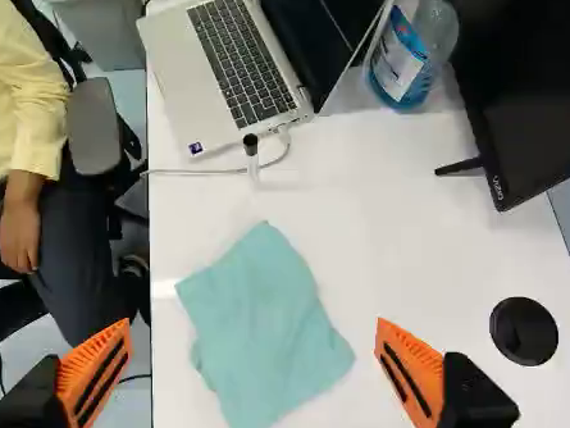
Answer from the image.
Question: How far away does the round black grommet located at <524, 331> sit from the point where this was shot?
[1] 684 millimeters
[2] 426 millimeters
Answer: 2

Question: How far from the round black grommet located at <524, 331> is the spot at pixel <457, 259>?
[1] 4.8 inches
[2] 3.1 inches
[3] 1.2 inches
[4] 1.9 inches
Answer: 1

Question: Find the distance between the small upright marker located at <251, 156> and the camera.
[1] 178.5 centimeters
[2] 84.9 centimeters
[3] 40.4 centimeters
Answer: 3

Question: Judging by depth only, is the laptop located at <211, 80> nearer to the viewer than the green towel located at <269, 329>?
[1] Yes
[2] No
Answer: 2

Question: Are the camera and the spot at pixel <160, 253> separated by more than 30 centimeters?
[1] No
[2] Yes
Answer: 2

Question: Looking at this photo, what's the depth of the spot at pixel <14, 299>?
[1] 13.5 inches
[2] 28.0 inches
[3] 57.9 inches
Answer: 2

